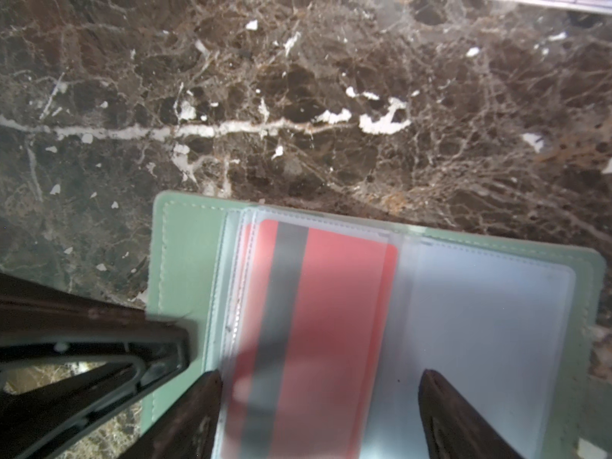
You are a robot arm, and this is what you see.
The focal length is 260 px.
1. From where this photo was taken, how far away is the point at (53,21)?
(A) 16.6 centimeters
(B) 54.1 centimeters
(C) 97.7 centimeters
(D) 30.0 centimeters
(A) 16.6 centimeters
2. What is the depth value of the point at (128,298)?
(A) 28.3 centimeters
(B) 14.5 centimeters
(B) 14.5 centimeters
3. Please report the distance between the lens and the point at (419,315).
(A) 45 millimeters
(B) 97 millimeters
(B) 97 millimeters
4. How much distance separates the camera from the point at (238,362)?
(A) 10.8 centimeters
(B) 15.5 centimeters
(A) 10.8 centimeters
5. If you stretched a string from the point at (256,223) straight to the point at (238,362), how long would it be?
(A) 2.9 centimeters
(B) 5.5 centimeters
(B) 5.5 centimeters
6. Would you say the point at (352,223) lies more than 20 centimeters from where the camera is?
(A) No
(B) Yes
(A) No
